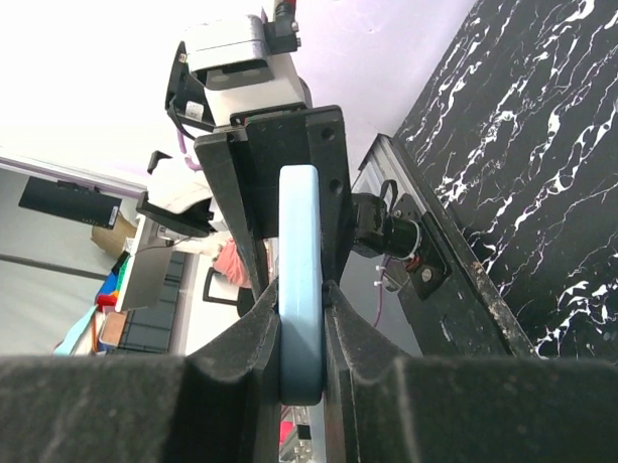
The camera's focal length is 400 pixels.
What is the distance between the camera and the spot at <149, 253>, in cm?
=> About 104cm
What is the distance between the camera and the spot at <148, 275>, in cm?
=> About 106cm
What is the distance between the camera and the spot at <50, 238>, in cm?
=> About 308cm
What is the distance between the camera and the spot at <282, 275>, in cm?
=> About 11cm
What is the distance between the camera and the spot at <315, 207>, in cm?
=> About 12cm
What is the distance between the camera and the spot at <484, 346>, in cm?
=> About 46cm
